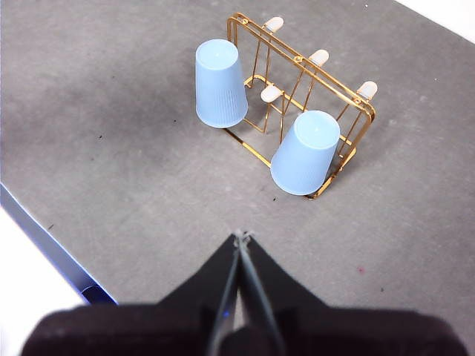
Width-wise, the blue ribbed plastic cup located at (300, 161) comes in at 7 cm.
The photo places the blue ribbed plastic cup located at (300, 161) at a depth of 42 cm.
